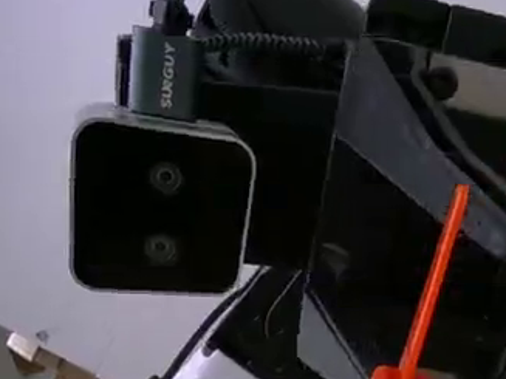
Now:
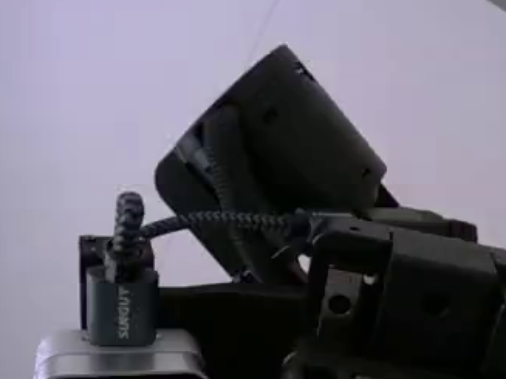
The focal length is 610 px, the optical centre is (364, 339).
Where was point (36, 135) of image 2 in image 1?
[47, 63]
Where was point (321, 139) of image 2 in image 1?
moved
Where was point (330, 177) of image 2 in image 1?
moved
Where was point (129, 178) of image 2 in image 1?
hidden
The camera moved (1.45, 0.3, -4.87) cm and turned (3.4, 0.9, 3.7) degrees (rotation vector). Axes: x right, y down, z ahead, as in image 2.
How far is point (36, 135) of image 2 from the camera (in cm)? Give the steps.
Match in image 1: (47, 63)
Lens distortion: small
Without the rotation = (47, 63) rotated by (-3.4, -0.9, -3.7) degrees = (27, 124)
Parallax in y = 124 - 135 = -11 px
Pixels from centre = 124 - 339 = -215 px
Depth = (focal length * move down - pixels from centre * move ahead) / parallax = (610 * 0.3 - (-215) * (-4.87)) / (-11) = (183 - 1047.05) / (-11) = -864.05 / (-11) = 78.5 cm
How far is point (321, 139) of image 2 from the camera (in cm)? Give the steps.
Match in image 1: it moved, so can't triangulate
Depth ≈ 21.3 cm
